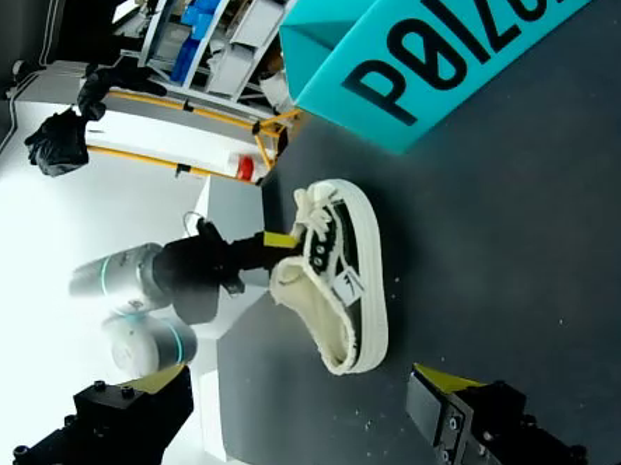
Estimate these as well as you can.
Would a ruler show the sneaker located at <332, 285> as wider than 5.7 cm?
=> Yep.
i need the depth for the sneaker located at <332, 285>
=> ~32.1 cm.
